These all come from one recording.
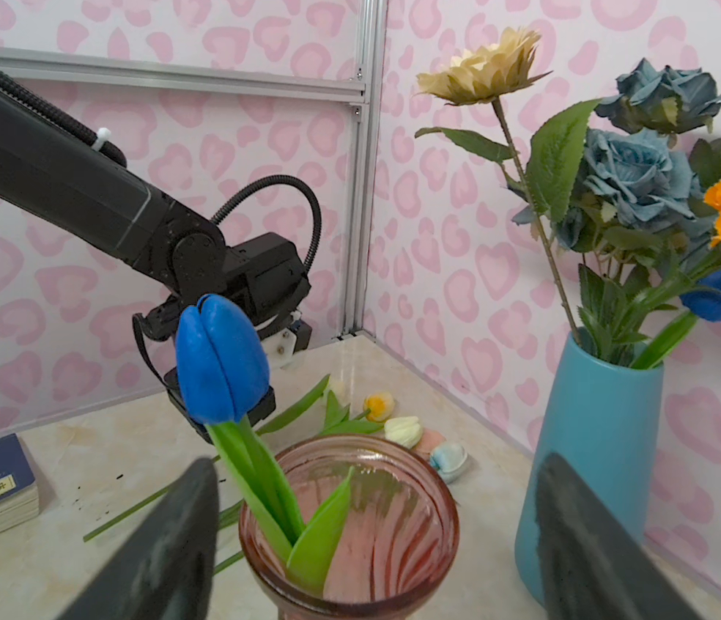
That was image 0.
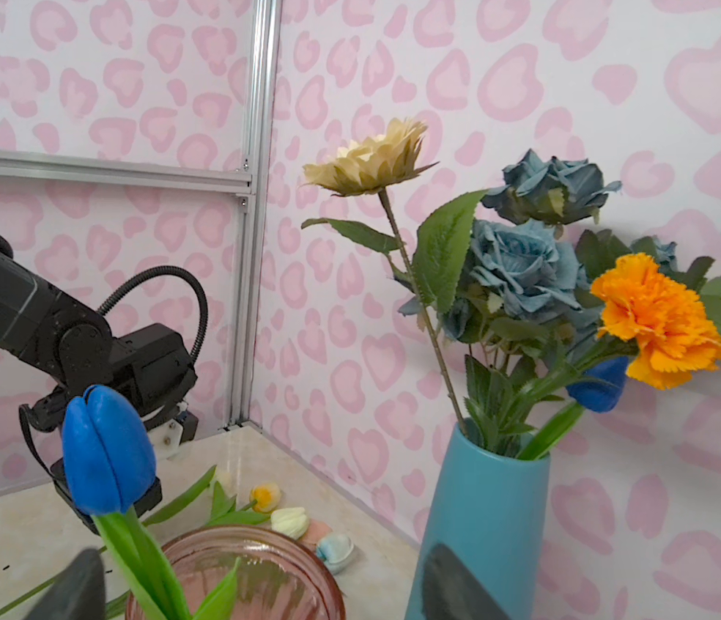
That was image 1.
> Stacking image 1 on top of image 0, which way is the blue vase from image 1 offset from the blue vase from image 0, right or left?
Left.
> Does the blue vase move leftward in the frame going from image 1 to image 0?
No.
